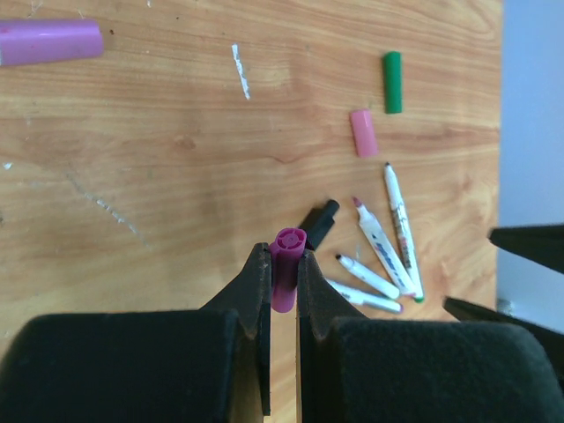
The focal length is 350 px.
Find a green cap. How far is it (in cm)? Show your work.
Position in the image: (392, 59)
Endpoints: (391, 51), (394, 113)
Size in pixels = sqrt((394 - 391)^2 + (113 - 51)^2) = 62 px
True size: about 4.2 cm
Distance from the camera = focal length * true size / size in pixels = 350 * 4.2 / 62 = 23.7 cm
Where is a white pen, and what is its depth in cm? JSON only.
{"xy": [406, 242], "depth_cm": 27.3}
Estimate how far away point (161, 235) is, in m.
0.149
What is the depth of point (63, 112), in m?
0.122
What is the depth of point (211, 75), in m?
0.158
